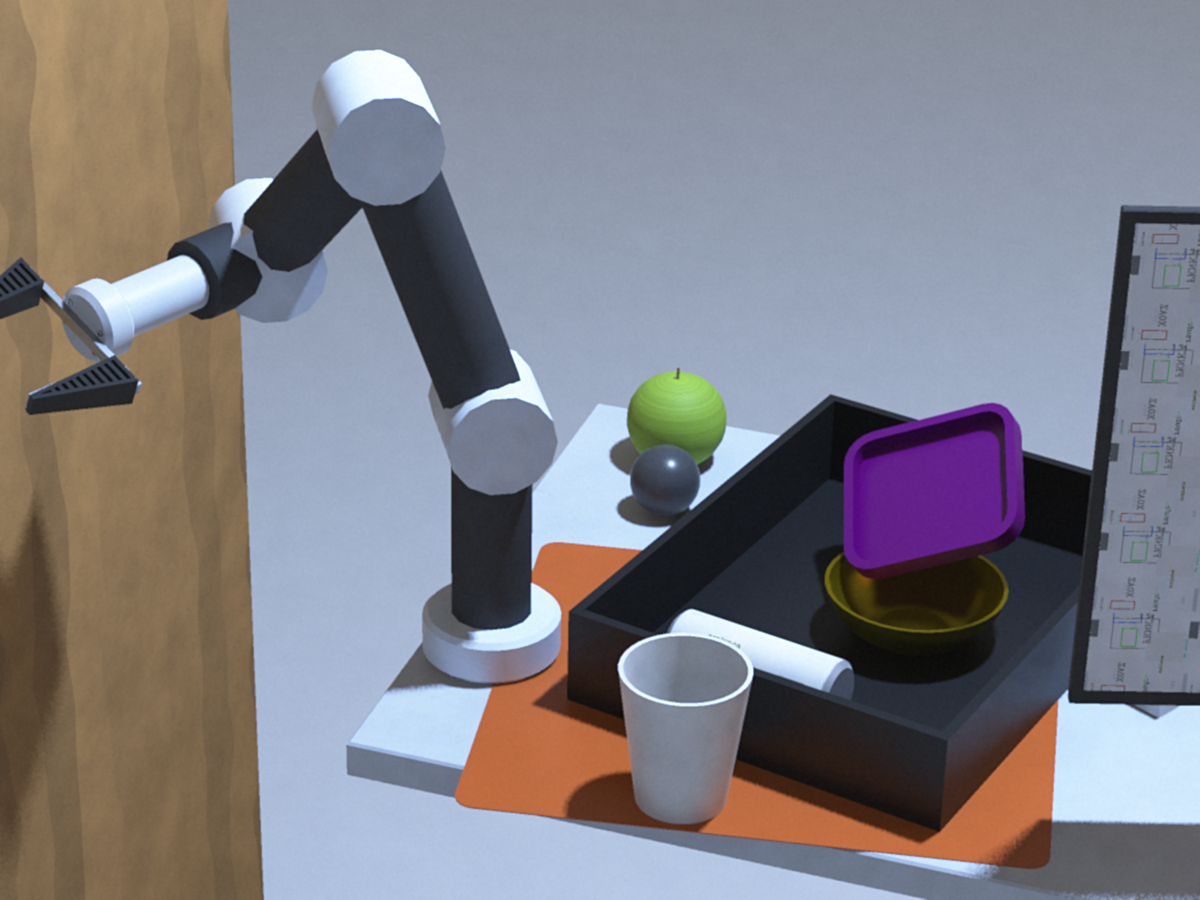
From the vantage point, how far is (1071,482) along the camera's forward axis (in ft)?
7.97

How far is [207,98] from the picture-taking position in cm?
261.4

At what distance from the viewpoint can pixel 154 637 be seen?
2702 mm

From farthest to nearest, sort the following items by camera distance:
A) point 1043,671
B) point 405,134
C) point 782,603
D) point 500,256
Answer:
point 500,256 > point 782,603 > point 1043,671 > point 405,134

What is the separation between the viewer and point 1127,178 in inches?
197.50

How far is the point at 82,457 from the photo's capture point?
250.3 cm

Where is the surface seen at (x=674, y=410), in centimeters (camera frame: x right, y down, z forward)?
(6.0, -3.2, 252.4)

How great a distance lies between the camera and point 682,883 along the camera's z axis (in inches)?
131.63

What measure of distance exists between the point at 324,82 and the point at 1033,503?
2.278ft

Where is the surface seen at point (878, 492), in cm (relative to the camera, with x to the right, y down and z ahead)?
(21.3, 3.2, 238.1)

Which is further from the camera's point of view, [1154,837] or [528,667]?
[528,667]

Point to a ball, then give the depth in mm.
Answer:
(665, 480), 2465 mm

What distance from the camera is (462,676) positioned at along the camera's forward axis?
227.6 centimetres

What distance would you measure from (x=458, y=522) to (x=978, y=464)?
0.40 m

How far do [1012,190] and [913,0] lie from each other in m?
0.85

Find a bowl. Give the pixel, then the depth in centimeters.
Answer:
(919, 604), 237.3 centimeters

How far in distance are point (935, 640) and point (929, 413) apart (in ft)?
6.70

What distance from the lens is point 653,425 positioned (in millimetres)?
2528

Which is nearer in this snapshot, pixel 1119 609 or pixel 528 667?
pixel 1119 609
